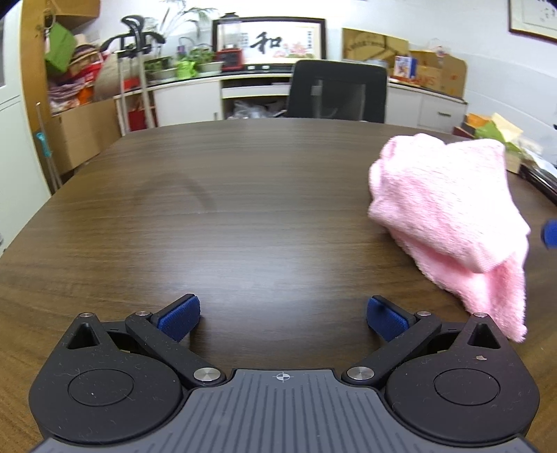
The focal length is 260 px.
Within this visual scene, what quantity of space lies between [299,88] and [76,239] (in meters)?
1.104

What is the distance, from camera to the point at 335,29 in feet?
4.931

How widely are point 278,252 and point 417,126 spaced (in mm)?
1711

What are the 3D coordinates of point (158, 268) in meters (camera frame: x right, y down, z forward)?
(-0.094, 0.024, 0.177)

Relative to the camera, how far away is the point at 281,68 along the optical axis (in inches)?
58.76

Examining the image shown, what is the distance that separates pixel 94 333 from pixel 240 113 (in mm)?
1556

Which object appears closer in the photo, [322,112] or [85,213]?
[85,213]

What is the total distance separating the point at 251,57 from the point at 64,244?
1922mm

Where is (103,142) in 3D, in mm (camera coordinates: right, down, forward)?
(-1085, -562, 1200)

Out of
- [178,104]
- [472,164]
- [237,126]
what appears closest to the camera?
[472,164]

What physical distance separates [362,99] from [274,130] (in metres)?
0.740

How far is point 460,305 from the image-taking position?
15.0cm

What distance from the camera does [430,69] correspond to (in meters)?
1.360

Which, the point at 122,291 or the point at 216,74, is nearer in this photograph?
the point at 122,291

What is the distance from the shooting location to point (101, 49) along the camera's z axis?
0.775 metres

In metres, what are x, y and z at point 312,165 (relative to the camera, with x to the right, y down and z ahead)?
(0.034, -0.090, 0.320)

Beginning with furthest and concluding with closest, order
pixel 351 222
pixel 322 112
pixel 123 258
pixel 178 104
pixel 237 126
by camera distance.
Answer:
pixel 178 104 → pixel 322 112 → pixel 237 126 → pixel 351 222 → pixel 123 258

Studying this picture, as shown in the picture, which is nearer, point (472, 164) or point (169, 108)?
point (472, 164)

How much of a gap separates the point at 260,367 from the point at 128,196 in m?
0.250

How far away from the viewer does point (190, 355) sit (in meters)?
0.069

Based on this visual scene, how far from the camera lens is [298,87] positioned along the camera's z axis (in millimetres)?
1034

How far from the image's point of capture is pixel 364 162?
0.337 m

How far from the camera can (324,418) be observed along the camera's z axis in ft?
0.154
